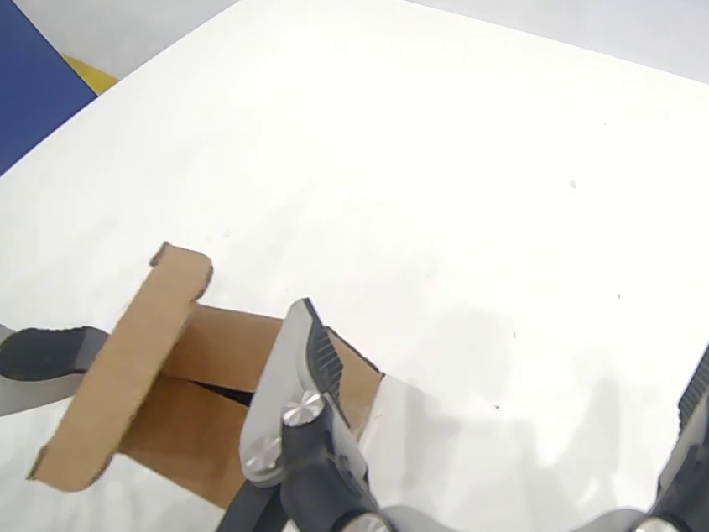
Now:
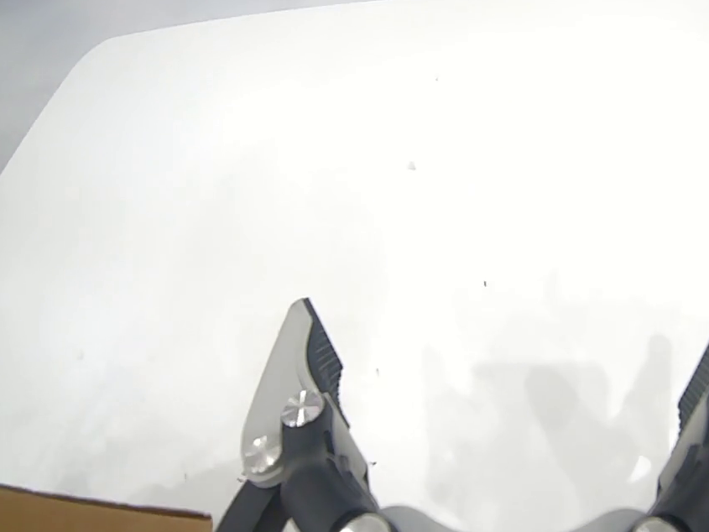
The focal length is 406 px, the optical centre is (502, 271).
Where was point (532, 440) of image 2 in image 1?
[638, 425]
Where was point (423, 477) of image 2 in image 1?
[539, 425]
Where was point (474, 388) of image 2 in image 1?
[596, 371]
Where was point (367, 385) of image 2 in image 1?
[504, 340]
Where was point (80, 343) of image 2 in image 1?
[233, 222]
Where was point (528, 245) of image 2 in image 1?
[661, 276]
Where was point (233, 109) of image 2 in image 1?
[419, 82]
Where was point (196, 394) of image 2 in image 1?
[344, 299]
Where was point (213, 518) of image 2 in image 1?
hidden
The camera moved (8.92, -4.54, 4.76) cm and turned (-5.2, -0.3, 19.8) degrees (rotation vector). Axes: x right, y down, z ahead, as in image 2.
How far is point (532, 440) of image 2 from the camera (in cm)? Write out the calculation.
Same point in image 1: (638, 425)
Lens distortion: small
Without the rotation = (638, 425) rotated by (5.2, 0.3, -19.8) degrees = (674, 332)
Disparity in x = 674 - 532 = 142 px
Pixels from centre = 674 - 502 = 172 px
Depth = (focal length * move right - pixels from centre * move ahead) / disparity = (406 * 8.92 - 172 * 4.76) / 142 = (3621.52 - 818.72) / 142 = 2802.8 / 142 = 19.7 cm
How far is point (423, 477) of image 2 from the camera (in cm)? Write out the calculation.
Same point in image 1: (539, 425)
Lens distortion: small
Without the rotation = (539, 425) rotated by (5.2, 0.3, -19.8) degrees = (583, 364)
Disparity in x = 583 - 423 = 160 px
Pixels from centre = 583 - 502 = 81 px
Depth = (focal length * move right - pixels from centre * move ahead) / disparity = (406 * 8.92 - 81 * 4.76) / 160 = (3621.52 - 385.56) / 160 = 3235.96 / 160 = 20.2 cm
